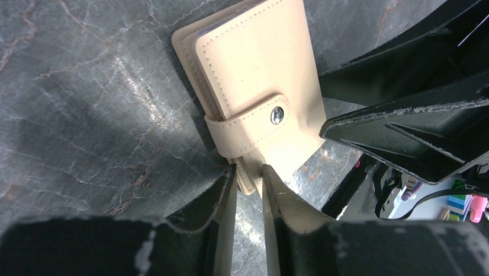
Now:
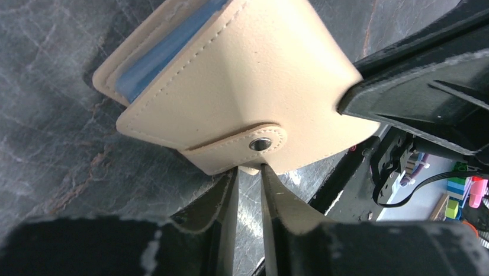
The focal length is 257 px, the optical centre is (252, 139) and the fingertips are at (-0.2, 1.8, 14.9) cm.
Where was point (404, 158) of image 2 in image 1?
[405, 175]
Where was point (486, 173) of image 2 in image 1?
[482, 192]
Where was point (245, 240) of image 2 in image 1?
[258, 252]
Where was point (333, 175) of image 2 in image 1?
[338, 192]
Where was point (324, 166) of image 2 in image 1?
[330, 183]
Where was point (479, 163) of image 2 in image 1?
[476, 182]
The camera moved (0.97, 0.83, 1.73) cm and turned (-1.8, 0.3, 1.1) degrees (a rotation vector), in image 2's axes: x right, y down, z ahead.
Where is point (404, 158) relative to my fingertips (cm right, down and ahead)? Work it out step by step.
In image 1: (405, 175)
Lens distortion: small
Without the rotation = (405, 175) rotated by (1.8, -0.3, -1.1) degrees = (403, 164)
Disparity in y = 164 - 158 = 6 px, too small to triangulate
Depth by eye ~ 32.4 cm
Right of the camera = (x - centre x) * depth / focal length = (404 - 252) * 32.4 / 257 = 19.2 cm
Down from the camera = (y - centre y) * depth / focal length = (158 - 139) * 32.4 / 257 = 2.4 cm
Offset = (right, down, depth) - fingertips = (19.2, 2.4, 32.4) - (-0.2, 1.8, 14.9) = (19.4, 0.6, 17.5) cm
If I closed now, would that point be between the fingertips? no
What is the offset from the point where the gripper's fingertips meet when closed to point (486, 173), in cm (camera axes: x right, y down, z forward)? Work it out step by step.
In image 1: (482, 192)
Lens distortion: small
Without the rotation = (482, 192) rotated by (1.8, -0.3, -1.1) degrees = (479, 179)
Disparity in x = 479 - 486 = -7 px, too small to triangulate
Depth by eye ~ 25.4 cm
Right of the camera ~ 23.3 cm
Down from the camera ~ 3.4 cm
Offset = (right, down, depth) - fingertips = (23.3, 3.4, 25.4) - (-0.2, 1.8, 14.9) = (23.5, 1.6, 10.5) cm
If I closed now, would that point be between the fingertips? no
